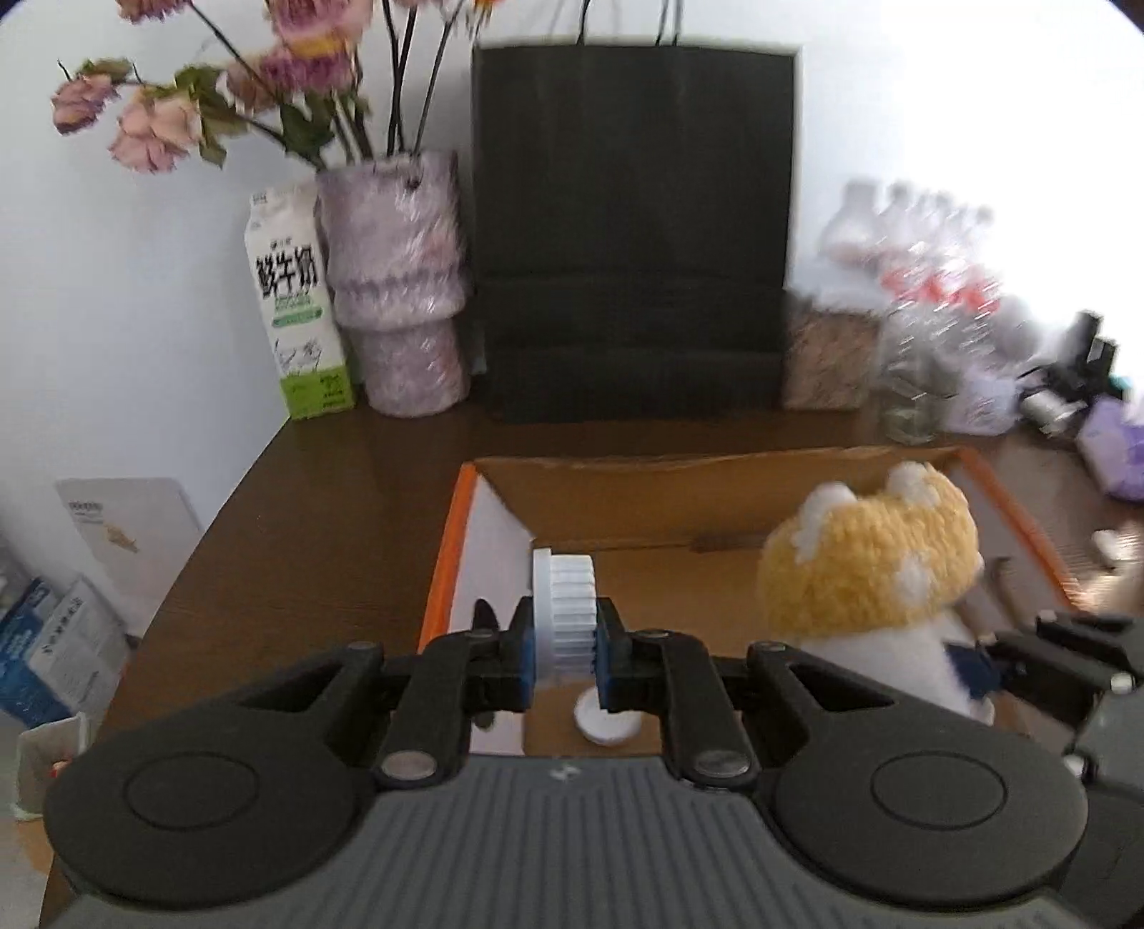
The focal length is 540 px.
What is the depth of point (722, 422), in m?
0.465
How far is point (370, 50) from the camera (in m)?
0.320
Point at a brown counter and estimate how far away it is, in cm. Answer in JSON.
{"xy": [322, 500], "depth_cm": 39.5}
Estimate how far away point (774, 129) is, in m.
0.320
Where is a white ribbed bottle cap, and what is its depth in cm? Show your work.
Pixel: (563, 617)
Opposite edges: (533, 618), (596, 618)
Size in the image = 596 - 533 = 63 px
Physical size: about 1.6 cm
Distance from the camera = focal length * physical size / size in the image = 540 * 1.6 / 63 = 13.7 cm
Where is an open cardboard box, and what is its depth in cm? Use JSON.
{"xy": [644, 493], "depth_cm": 31.5}
